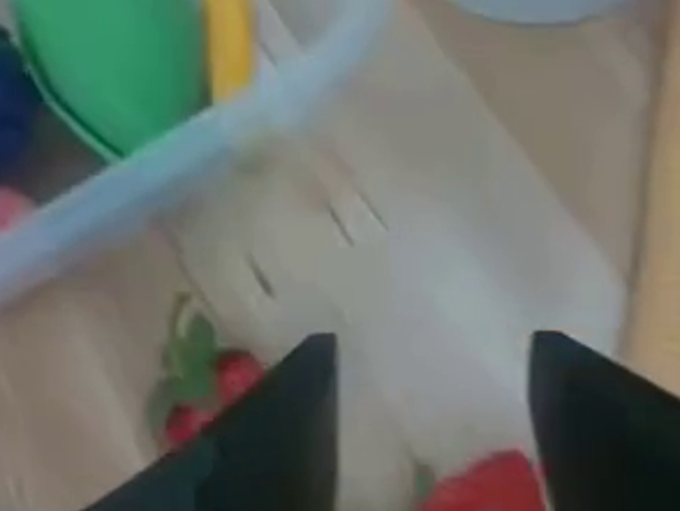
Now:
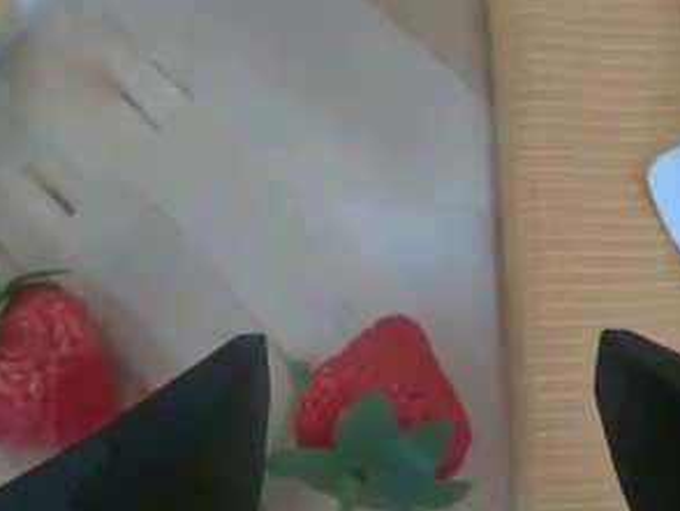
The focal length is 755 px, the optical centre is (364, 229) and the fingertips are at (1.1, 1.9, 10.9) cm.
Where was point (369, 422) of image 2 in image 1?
out of view
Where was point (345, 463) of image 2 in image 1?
out of view
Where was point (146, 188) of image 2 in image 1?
[333, 292]
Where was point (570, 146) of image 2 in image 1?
out of view
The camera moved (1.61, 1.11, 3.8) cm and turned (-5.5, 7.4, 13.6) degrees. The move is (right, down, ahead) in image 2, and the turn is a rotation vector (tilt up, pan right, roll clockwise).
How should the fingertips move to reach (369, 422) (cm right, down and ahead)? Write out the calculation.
Match in image 1: out of view, so can't triangulate
Estimated depth: about 13.0 cm
Right of the camera = (x - centre x) * depth / focal length = (369 - 364) * 13.0 / 755 = 0.1 cm
Down from the camera = (y - centre y) * depth / focal length = (422 - 229) * 13.0 / 755 = 3.3 cm
Offset = (right, down, depth) - fingertips = (0.1, 3.3, 13.0) - (1.1, 1.9, 10.9) = (-1.0, 1.4, 2.1) cm
Between the fingers? no
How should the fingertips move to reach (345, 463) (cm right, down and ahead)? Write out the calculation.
Match in image 1: out of view, so can't triangulate
Estimated depth: about 13.3 cm
Right of the camera = (x - centre x) * depth / focal length = (345 - 364) * 13.3 / 755 = -0.3 cm
Down from the camera = (y - centre y) * depth / focal length = (463 - 229) * 13.3 / 755 = 4.1 cm
Offset = (right, down, depth) - fingertips = (-0.3, 4.1, 13.3) - (1.1, 1.9, 10.9) = (-1.4, 2.2, 2.4) cm
Between the fingers? no
